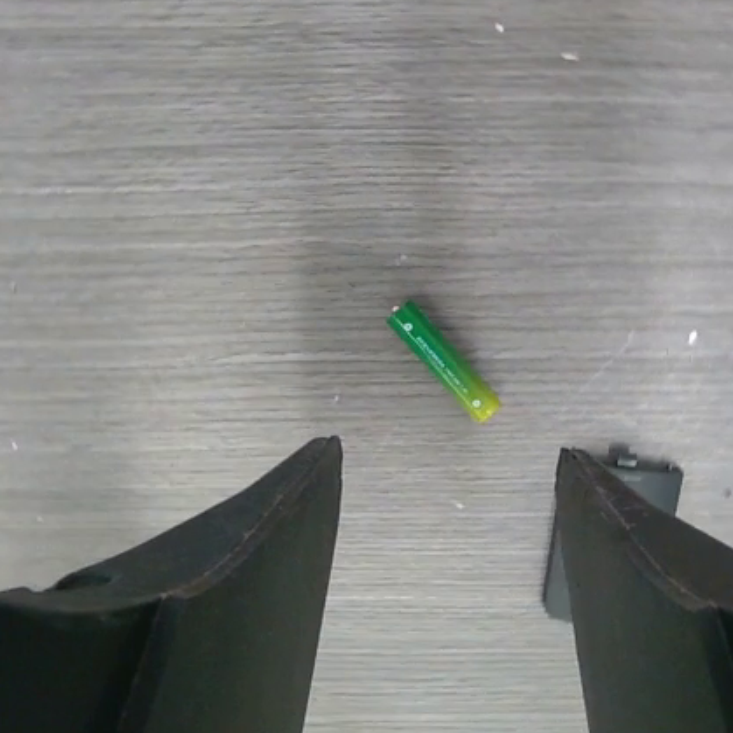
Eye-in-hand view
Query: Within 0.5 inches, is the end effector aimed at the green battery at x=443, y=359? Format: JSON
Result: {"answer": false}
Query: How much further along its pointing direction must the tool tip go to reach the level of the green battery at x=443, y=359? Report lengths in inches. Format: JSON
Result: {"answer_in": 2.1}
